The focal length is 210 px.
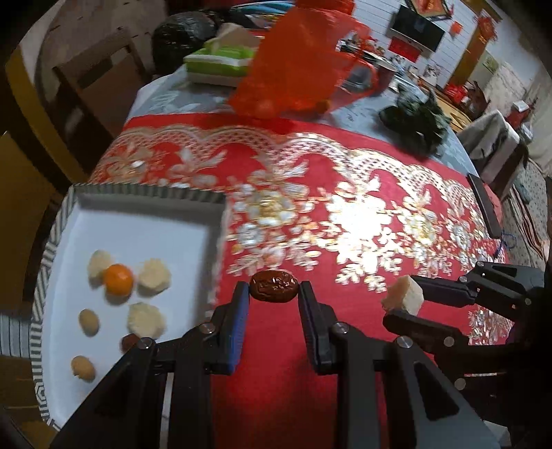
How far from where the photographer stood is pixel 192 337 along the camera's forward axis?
7.2 cm

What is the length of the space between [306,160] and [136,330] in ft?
0.894

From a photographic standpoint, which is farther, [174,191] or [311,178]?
[311,178]

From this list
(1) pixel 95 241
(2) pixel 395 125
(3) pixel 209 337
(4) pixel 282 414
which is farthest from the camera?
(2) pixel 395 125

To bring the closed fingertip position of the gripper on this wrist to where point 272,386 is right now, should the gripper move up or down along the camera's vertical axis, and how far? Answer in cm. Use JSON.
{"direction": "down", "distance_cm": 10.4}

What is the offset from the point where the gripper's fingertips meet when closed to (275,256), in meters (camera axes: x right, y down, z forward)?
(0.001, -0.012, 0.078)

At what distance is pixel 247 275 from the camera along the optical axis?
19.7 cm

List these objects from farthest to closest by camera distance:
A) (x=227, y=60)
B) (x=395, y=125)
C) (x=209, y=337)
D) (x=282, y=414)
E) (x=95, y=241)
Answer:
(x=395, y=125) → (x=227, y=60) → (x=95, y=241) → (x=282, y=414) → (x=209, y=337)

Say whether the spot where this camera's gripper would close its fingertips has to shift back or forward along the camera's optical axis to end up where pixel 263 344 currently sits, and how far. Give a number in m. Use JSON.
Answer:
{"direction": "forward", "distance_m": 0.041}

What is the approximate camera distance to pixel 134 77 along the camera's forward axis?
0.528 metres

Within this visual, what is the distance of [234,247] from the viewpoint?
207 mm

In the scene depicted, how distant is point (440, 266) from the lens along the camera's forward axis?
0.225 metres

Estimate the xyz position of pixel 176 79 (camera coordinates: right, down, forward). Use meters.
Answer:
(-0.226, -0.352, 0.357)

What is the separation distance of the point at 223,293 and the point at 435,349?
6.91 inches

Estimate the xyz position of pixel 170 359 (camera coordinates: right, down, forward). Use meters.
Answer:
(-0.038, 0.047, 0.061)

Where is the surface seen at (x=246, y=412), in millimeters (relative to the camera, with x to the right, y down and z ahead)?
(-25, 164, 140)

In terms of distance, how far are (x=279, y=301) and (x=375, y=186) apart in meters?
0.227

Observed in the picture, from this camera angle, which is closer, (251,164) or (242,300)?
(242,300)

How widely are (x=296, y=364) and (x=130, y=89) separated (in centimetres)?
94.5

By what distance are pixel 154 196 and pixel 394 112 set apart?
17.49 inches

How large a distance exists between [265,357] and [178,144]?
285mm

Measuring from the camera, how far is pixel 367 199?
0.830 feet

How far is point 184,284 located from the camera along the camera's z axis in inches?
7.25

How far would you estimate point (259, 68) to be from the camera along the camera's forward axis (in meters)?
0.241

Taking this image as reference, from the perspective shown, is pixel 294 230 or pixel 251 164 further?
pixel 251 164

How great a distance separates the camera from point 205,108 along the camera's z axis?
307 mm

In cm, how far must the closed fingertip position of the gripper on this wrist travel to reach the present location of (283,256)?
8.0
